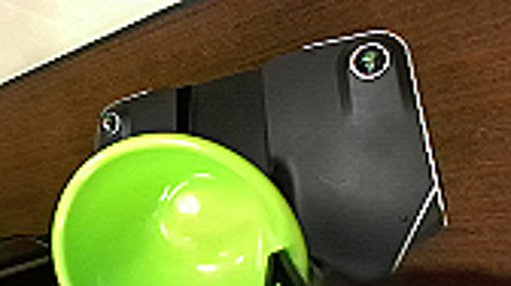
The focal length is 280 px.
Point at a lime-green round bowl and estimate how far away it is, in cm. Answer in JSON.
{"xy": [174, 217], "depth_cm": 16.6}
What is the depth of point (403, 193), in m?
0.374
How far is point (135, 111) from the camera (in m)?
0.620
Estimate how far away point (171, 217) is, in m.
0.166
